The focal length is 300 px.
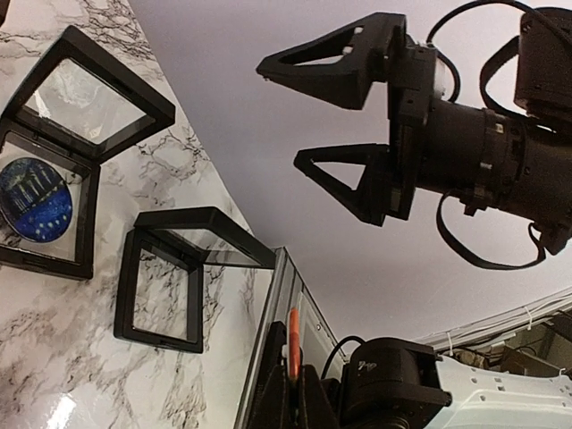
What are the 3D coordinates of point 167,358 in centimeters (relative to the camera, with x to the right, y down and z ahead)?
(-8.0, 8.9, 16.9)

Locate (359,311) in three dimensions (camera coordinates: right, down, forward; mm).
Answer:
(111, 149, 472)

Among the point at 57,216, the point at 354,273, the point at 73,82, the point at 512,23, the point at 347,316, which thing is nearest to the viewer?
the point at 57,216

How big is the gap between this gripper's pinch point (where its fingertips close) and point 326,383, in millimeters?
180

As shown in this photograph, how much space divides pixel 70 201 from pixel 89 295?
0.167 feet

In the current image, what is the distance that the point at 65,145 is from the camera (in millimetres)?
130

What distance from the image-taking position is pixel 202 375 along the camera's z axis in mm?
192

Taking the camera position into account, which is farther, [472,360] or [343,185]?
[472,360]

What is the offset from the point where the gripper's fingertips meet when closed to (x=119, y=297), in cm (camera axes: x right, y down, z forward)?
(-9.9, -0.9, 5.6)

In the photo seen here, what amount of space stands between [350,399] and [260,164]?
268mm

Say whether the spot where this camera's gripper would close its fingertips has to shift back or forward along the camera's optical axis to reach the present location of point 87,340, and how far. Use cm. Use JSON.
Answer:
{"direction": "forward", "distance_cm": 2.9}

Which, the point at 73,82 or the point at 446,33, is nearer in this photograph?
the point at 73,82

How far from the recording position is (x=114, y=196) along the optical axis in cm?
17.1

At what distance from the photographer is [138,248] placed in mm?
170

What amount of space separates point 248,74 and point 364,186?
0.182 metres

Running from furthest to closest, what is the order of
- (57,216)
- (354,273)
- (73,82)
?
(354,273) > (73,82) > (57,216)

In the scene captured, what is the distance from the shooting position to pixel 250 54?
286mm

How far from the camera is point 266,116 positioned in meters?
0.322

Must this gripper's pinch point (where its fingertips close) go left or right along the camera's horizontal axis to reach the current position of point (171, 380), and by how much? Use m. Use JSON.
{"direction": "left", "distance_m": 0.078}

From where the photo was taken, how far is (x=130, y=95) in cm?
10.9

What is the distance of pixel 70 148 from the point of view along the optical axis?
0.438 ft

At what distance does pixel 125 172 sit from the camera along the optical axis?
186mm

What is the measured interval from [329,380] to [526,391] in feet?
0.617

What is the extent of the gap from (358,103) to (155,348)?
180mm

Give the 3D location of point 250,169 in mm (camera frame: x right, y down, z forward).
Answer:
(-50, -62, 358)

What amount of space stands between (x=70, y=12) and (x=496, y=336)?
0.708 meters

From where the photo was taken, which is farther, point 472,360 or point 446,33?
point 472,360
